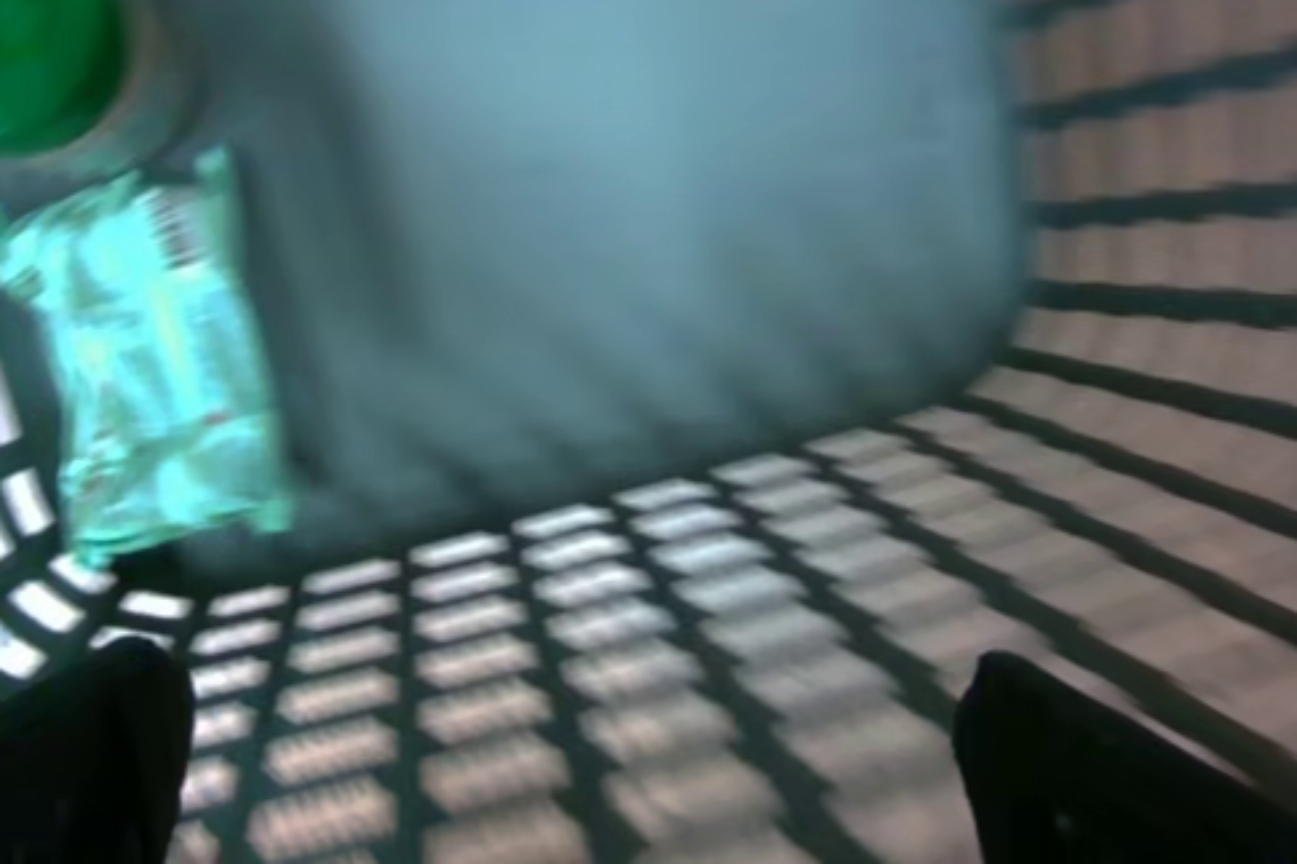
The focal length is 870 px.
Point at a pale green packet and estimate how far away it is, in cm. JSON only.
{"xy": [148, 370], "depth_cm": 26.8}
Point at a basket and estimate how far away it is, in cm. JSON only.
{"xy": [1207, 220], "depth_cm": 24.6}
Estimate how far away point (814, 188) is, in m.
0.327
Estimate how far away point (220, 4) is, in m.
0.287
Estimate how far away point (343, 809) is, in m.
0.197
